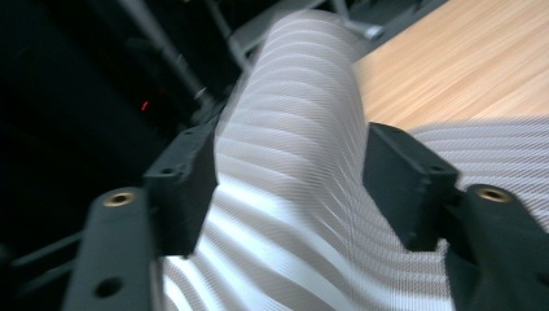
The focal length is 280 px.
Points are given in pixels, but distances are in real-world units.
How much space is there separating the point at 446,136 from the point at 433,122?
2.5cm

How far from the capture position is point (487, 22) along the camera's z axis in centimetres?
37.7

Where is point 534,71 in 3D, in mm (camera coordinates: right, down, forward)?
(264, -85, 285)

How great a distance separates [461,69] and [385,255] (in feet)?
0.834

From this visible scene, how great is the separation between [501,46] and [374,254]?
0.304 meters

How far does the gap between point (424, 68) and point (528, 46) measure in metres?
0.104

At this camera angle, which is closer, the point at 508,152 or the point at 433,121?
the point at 508,152

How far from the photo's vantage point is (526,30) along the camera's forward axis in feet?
1.093

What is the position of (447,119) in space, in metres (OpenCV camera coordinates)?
(0.178, -0.037, 0.287)

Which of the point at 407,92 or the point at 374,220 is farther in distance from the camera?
the point at 407,92

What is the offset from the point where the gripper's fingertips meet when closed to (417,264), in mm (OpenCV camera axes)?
(100, 85, 97)

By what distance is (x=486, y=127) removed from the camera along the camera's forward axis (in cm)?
26.1

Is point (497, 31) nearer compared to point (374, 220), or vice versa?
point (374, 220)

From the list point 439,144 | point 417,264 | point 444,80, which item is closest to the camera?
point 417,264

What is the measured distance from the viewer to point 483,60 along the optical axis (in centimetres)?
32.8

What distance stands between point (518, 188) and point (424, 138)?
9.1 cm

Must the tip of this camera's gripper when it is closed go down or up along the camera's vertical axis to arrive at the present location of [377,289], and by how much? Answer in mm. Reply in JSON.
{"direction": "down", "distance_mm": 103}

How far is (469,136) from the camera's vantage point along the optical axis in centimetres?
26.2

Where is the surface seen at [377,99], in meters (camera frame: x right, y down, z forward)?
(0.132, -0.073, 0.360)

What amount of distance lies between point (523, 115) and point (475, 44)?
0.485ft

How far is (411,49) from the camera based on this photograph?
0.408 meters

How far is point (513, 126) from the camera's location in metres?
0.251

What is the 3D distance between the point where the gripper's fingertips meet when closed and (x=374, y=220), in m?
0.165

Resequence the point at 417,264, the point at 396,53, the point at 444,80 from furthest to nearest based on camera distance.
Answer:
1. the point at 396,53
2. the point at 444,80
3. the point at 417,264

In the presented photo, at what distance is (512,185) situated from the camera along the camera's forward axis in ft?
0.706

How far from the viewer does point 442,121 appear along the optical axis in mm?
290
